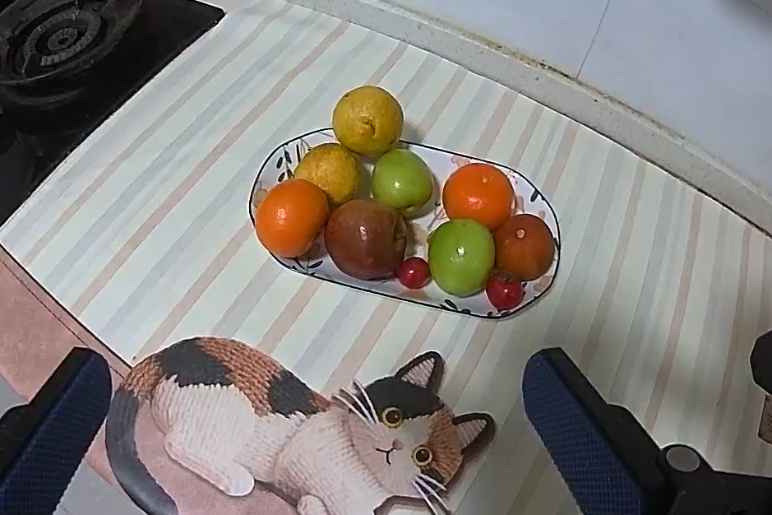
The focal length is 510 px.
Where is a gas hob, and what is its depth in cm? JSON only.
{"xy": [48, 73], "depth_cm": 51.2}
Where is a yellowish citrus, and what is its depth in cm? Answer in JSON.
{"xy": [325, 173], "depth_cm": 42.0}
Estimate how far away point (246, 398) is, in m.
0.375
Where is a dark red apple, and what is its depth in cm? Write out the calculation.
Pixel: (367, 238)
Opposite edges: (328, 220), (404, 258)
Size in the image = sqrt((404 - 328)^2 + (258 - 220)^2) = 85 px
True size ≈ 6.7 cm
Depth = focal length * true size / size in the image = 510 * 6.7 / 85 = 40.2 cm
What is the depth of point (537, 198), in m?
0.439
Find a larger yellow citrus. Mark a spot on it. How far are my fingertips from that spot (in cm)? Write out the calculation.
Where the fingertips would meet: at (313, 334), depth ≈ 13.1 cm
Larger yellow citrus: at (367, 120), depth ≈ 42.1 cm
Ahead = object depth - fingertip depth = 42.1 - 13.1 = 29.0 cm
Right of the fingertips ≈ 4.4 cm
Down from the fingertips ≈ -10.5 cm
Straight-line distance = sqrt(ahead^2 + right^2 + down^2) = sqrt(29.0^2 + 4.4^2 + (-10.5)^2) = 31.2 cm
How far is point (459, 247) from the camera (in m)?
0.379
